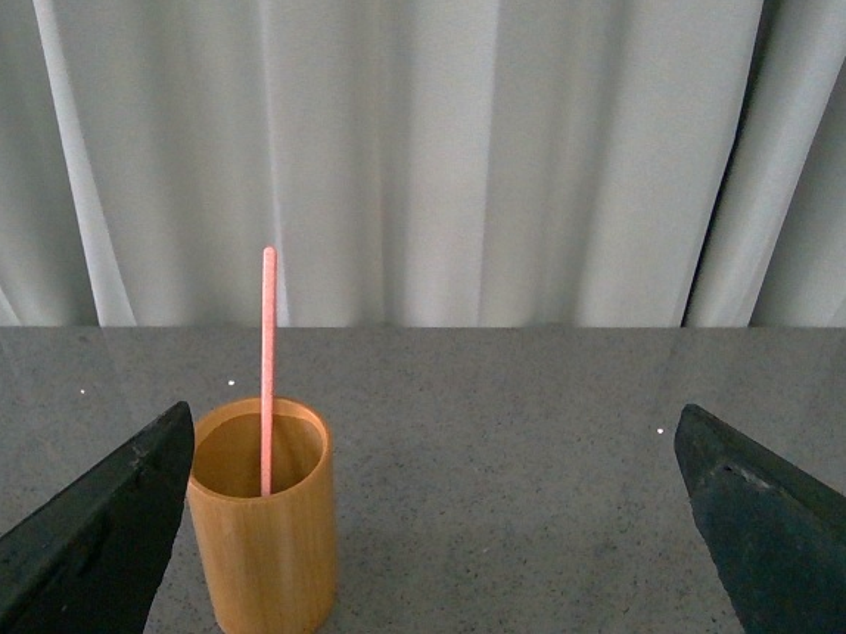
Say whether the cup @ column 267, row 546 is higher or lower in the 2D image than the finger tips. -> lower
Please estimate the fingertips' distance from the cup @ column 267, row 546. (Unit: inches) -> 9.4
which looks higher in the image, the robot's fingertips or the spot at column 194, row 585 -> the robot's fingertips
